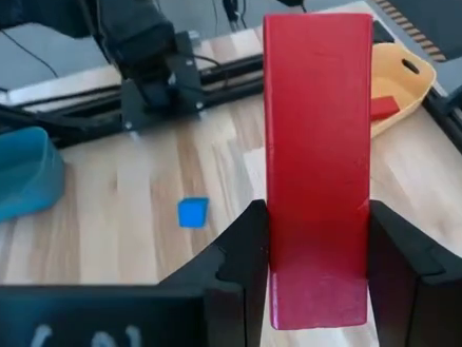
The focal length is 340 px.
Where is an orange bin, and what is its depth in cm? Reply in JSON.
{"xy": [402, 78], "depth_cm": 50.5}
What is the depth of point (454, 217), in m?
0.390
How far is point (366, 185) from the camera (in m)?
0.098
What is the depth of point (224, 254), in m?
0.069
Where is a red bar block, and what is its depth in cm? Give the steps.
Position in the image: (316, 135)
Endpoints: (317, 15), (317, 327)
Apparent span = 327 − 15 = 312 px
True span ≈ 9.1 cm
Depth = focal length × true span ÷ apparent span = 340 × 9.1 ÷ 312 = 9.9 cm
